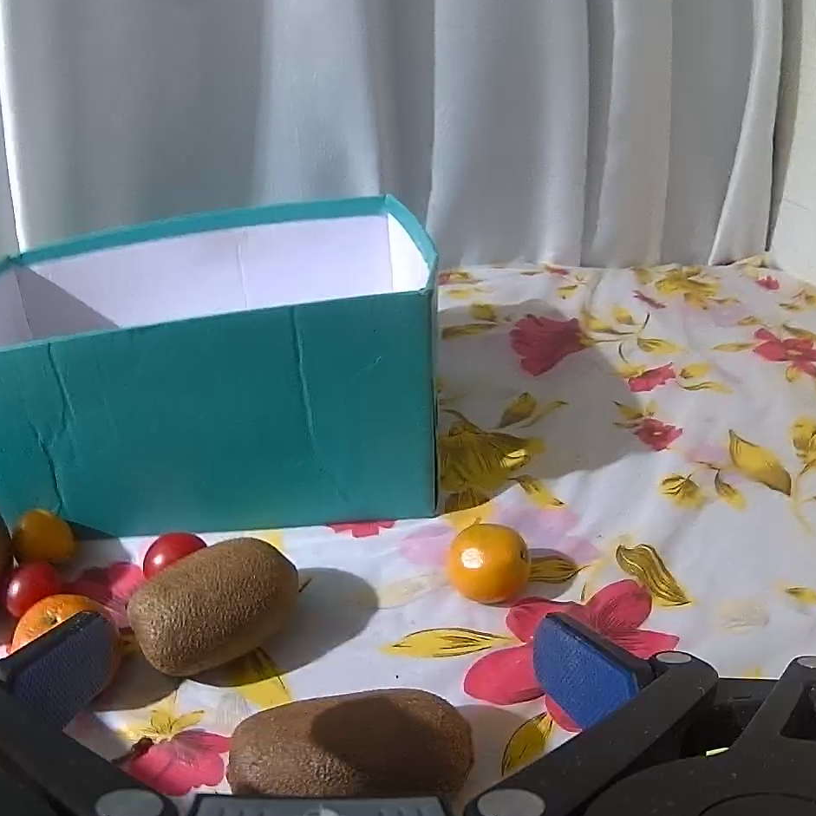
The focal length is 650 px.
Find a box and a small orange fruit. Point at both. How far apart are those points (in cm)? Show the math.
Box: at (236, 368), depth ≈ 26.4 cm
Small orange fruit: at (486, 560), depth ≈ 24.2 cm
Difference in the image plane ≈ 12.5 cm
Depth difference = 26.4 - 24.2 = 2.2 cm
Distance = √(difference in the image plane² + depth difference²) = √(12.5² + 2.2²) = 12.7 cm
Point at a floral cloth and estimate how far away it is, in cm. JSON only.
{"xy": [733, 466], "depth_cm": 30.1}
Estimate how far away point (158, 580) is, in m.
0.237
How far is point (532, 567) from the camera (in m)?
0.265
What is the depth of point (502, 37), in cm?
42.8
